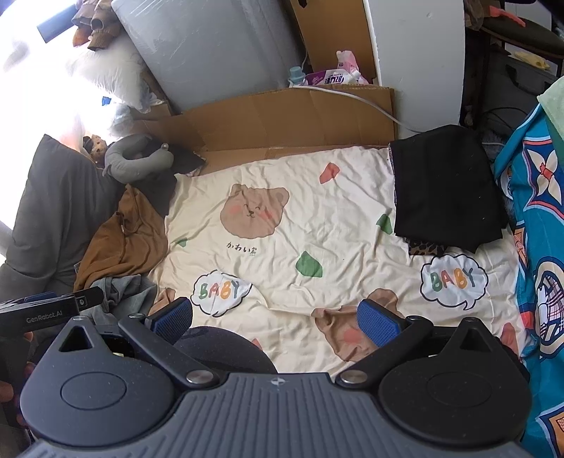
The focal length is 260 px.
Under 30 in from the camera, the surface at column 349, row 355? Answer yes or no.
Yes
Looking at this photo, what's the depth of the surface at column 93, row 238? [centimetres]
77.2 cm
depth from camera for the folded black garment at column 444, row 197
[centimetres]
51.3 cm
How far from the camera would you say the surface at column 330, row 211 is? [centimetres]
67.6 cm
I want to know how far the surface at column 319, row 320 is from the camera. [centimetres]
51.6 cm
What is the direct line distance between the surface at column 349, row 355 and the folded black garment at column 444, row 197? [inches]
16.0 in
